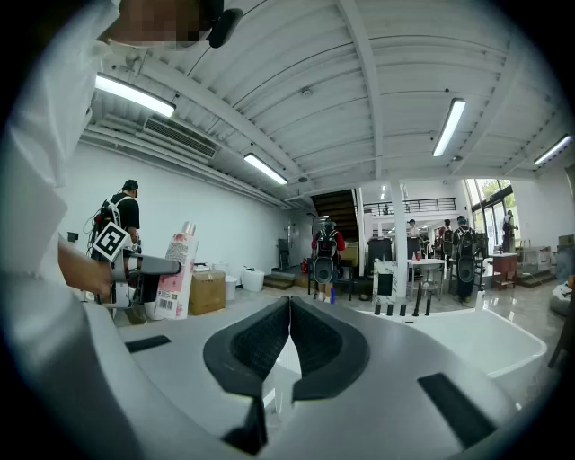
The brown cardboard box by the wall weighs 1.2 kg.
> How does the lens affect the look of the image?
Wide fisheye distortion with dark corners
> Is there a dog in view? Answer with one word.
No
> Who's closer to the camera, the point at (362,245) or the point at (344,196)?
point at (362,245)
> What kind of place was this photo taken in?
It is a large indoor room with white walls and a high white ceiling.
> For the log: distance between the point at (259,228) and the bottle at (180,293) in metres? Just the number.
4.02
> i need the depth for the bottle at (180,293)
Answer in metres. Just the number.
0.22
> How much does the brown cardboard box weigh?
The brown cardboard box weighs 1.2 kg.
